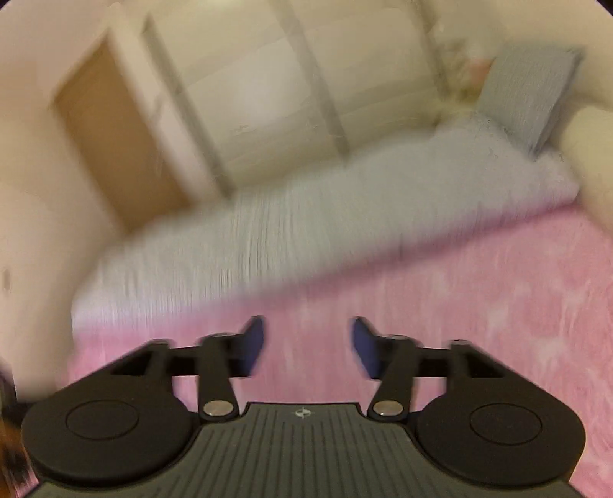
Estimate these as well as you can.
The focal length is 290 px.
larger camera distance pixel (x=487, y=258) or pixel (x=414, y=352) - pixel (x=487, y=258)
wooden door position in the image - (x=111, y=142)
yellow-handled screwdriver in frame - N
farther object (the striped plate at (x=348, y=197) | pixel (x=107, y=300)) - not in this picture
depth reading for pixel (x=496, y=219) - 58.4 centimeters
